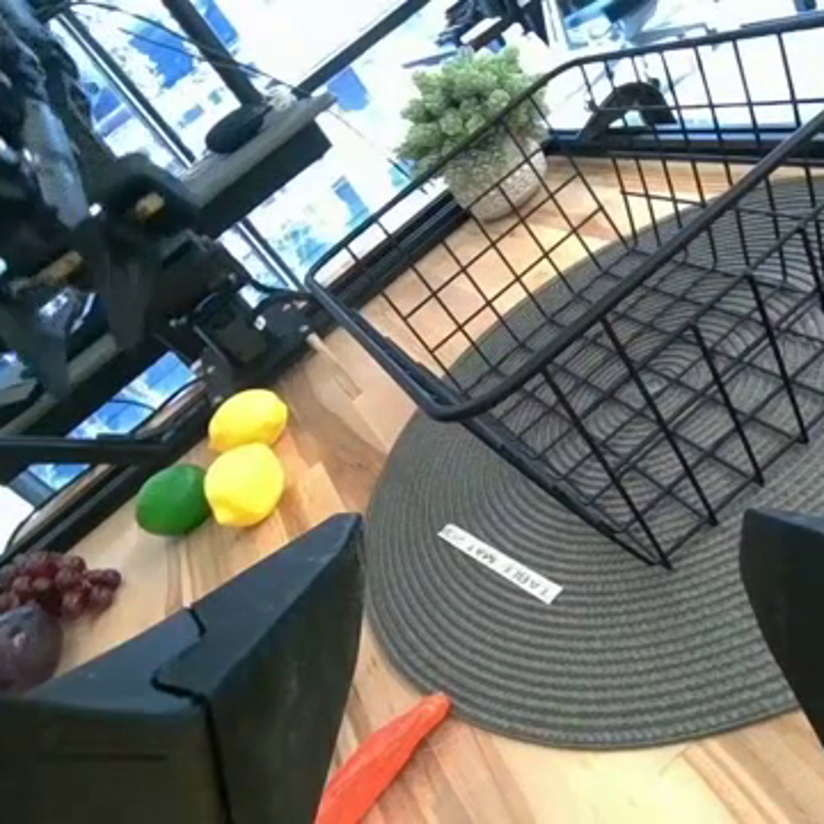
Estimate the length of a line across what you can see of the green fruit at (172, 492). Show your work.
Physical size ~ 5.3 cm
Opposite edges: (172, 468), (172, 534)
Apparent size = 534 - 468 = 66 px
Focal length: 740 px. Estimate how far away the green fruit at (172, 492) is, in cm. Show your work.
Depth = focal length * physical size / apparent size = 740 * 5.3 / 66 = 59.4 cm
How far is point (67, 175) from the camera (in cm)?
46.3
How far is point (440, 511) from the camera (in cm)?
42.0
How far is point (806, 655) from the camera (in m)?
0.087
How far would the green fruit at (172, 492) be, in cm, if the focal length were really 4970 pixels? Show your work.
Depth = focal length * physical size / apparent size = 4970 * 5.3 / 66 = 399.1 cm
